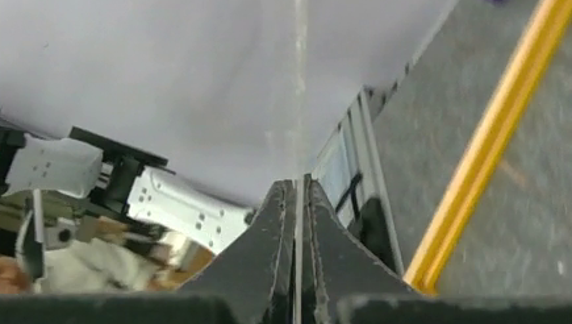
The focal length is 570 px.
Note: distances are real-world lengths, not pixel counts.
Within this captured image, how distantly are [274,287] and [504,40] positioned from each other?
20.55 inches

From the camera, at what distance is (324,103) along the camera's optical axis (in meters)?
0.849

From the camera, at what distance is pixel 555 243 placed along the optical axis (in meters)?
0.401

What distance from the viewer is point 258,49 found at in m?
0.789

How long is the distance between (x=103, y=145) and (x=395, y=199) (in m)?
0.357

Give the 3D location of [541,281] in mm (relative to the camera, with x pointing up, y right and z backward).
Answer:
(-84, 182, -403)

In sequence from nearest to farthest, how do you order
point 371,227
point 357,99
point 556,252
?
point 556,252 < point 371,227 < point 357,99

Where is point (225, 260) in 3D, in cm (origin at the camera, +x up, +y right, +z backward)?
(-1.6, -1.0, -9.3)

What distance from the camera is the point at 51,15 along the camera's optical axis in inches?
29.82

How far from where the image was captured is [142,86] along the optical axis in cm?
82.8

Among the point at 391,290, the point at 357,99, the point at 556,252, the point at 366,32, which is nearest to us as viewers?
the point at 391,290

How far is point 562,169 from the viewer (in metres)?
0.417

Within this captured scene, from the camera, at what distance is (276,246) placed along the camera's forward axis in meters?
0.097

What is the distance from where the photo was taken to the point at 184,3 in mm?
745

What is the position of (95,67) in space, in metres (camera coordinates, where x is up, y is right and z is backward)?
(0.134, -0.270, -0.809)

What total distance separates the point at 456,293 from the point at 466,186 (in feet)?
0.301

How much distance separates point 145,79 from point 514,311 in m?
0.826

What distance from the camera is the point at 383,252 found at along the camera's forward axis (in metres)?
0.621

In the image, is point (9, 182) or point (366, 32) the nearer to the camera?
point (9, 182)

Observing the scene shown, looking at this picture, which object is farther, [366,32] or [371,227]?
[366,32]

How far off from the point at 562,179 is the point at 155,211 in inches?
15.74

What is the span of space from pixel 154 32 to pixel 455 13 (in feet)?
1.302

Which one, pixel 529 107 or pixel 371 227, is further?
pixel 371 227
